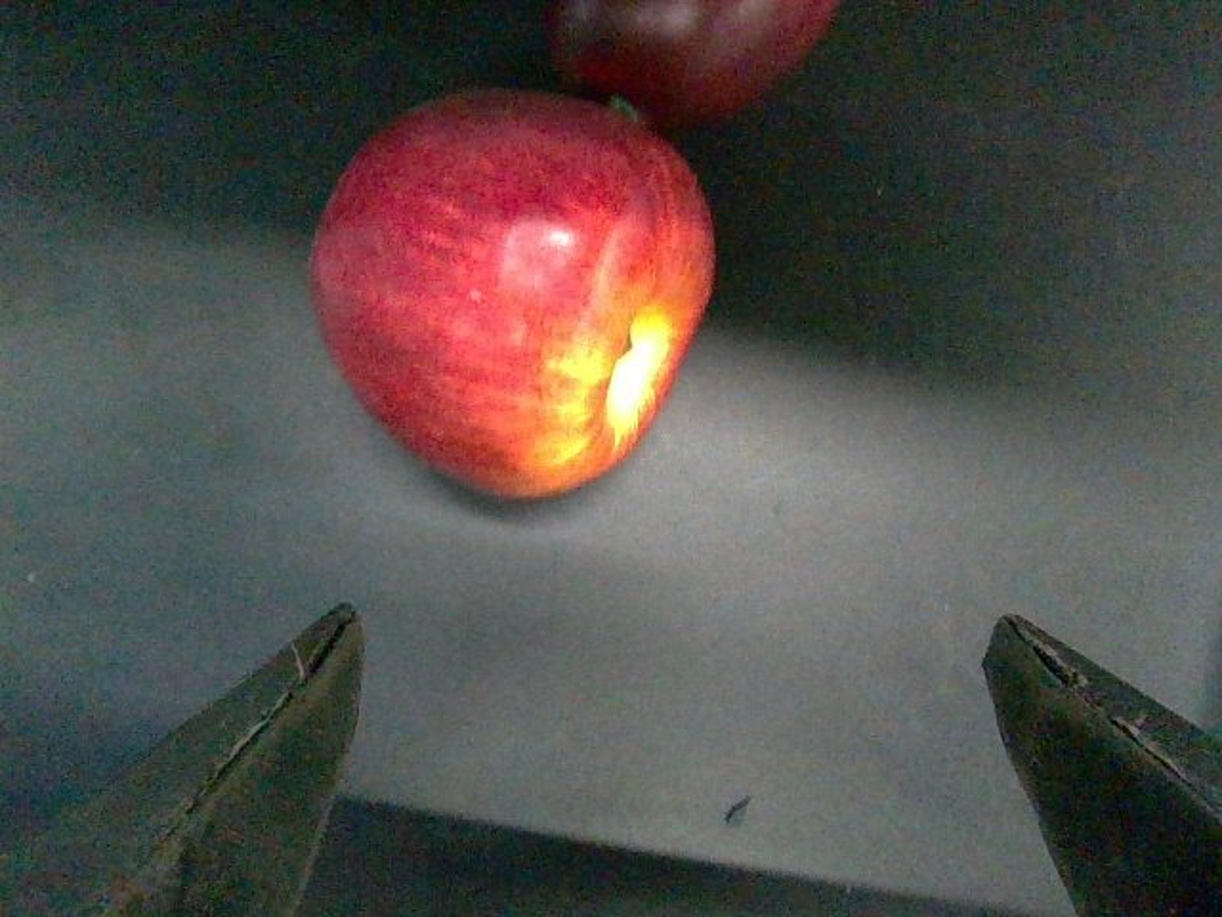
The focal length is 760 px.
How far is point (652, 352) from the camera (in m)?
0.149
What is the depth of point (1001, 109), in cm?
20.5
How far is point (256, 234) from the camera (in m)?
0.194
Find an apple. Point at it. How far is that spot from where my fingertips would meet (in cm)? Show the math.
Where the fingertips would meet: at (670, 638), depth ≈ 10.0 cm
Apple: at (510, 258), depth ≈ 12.2 cm
Forward = object depth - fingertip depth = 12.2 - 10.0 = 2.2 cm
Right of the fingertips ≈ -2.4 cm
Down from the fingertips ≈ -5.6 cm
Straight-line distance = √(forward² + right² + down²) = √(2.2² + (-2.4)² + (-5.6)²) = 6.5 cm
